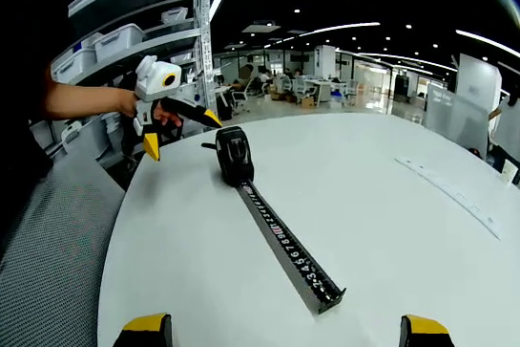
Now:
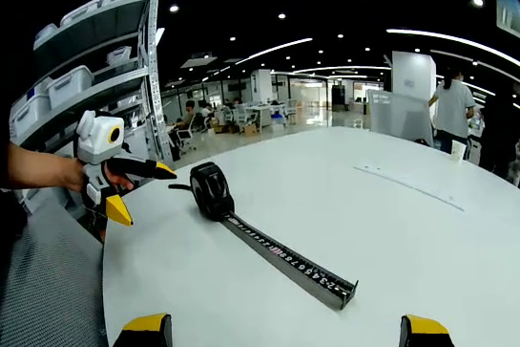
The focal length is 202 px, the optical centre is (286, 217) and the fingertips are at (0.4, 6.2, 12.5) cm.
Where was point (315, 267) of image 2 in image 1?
[308, 258]
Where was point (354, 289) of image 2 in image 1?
[340, 296]
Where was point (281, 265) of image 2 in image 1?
[277, 246]
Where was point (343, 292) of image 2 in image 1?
[327, 295]
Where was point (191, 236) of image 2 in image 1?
[204, 196]
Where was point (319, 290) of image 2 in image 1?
[303, 286]
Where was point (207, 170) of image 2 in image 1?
[231, 134]
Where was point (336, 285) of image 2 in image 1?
[322, 285]
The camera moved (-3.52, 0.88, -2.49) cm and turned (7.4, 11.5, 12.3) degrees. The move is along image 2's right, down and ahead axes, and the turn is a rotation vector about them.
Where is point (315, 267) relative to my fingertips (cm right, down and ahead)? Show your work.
In image 1: (308, 258)
Lens distortion: small
With the camera's turn undone = (308, 258) rotated by (-7.4, -11.5, -12.3) degrees = (279, 284)
Disparity in x = 279 - 315 = -36 px
Pixels from centre = 279 - 286 = -7 px
Depth = (focal length * move right - pixels from centre * move ahead) / disparity = (202 * (-3.52) - (-7) * (-2.49)) / (-36) = (-711.04 - 17.43) / (-36) = -728.47 / (-36) = 20.2 cm
Right of the camera = (x - centre x) * depth / focal length = (315 - 286) * 20.2 / 202 = 2.9 cm
Down from the camera = (y - centre y) * depth / focal length = (267 - 217) * 20.2 / 202 = 5.0 cm
Offset = (right, down, depth) - fingertips = (2.9, 5.0, 20.2) - (0.4, 6.2, 12.5) = (2.5, -1.2, 7.7) cm
Between the fingers? no
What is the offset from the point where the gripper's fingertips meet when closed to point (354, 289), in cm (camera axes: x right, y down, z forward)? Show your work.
In image 1: (340, 296)
Lens distortion: small
With the camera's turn undone = (340, 296) rotated by (-7.4, -11.5, -12.3) degrees = (319, 314)
Disparity in x = 319 - 354 = -35 px
Pixels from centre = 319 - 286 = 33 px
Depth = (focal length * move right - pixels from centre * move ahead) / disparity = (202 * (-3.52) - 33 * (-2.49)) / (-35) = (-711.04 - (-82.17)) / (-35) = -628.87 / (-35) = 18.0 cm
Right of the camera: about 6.6 cm
Down from the camera: about 6.9 cm
Offset = (right, down, depth) - fingertips = (6.6, 6.9, 18.0) - (0.4, 6.2, 12.5) = (6.2, 0.7, 5.5) cm
Between the fingers? no
